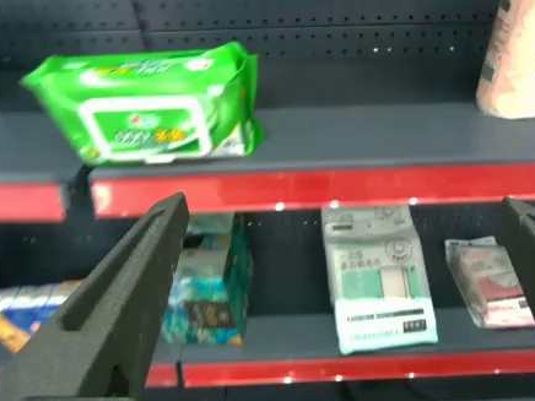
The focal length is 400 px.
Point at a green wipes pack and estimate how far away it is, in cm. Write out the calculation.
Pixel: (144, 101)
Edges: (50, 115), (255, 97)
Size in the image = sqrt((255 - 50)^2 + (115 - 97)^2) = 206 px
Physical size ≈ 21.1 cm
Distance = focal length * physical size / size in the image = 400 * 21.1 / 206 = 41.0 cm
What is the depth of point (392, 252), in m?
0.755
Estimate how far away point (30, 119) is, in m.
0.540
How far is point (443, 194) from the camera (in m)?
0.444
